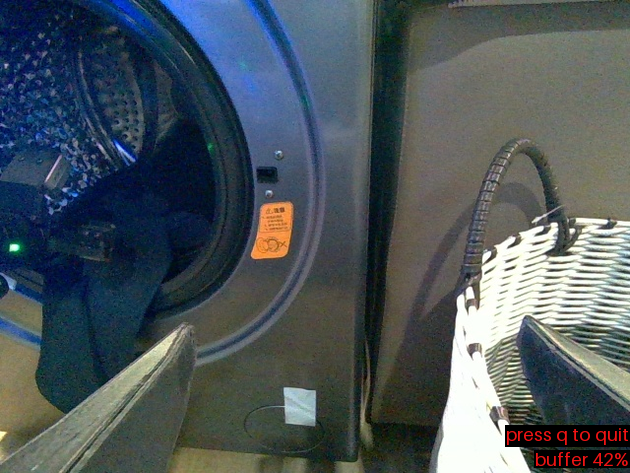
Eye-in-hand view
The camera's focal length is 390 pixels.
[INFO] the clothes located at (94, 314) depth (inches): 17
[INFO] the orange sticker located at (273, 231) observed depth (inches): 15
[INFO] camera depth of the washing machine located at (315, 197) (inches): 14
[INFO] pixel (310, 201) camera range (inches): 14
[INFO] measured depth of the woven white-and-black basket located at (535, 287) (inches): 14
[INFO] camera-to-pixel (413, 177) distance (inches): 14
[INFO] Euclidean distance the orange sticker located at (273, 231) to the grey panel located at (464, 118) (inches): 8
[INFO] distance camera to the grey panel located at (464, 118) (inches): 13
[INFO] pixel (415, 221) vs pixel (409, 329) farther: pixel (409, 329)
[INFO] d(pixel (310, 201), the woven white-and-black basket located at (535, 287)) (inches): 9
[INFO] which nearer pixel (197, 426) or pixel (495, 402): pixel (495, 402)
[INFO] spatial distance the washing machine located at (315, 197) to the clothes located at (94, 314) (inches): 12
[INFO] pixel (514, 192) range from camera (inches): 14
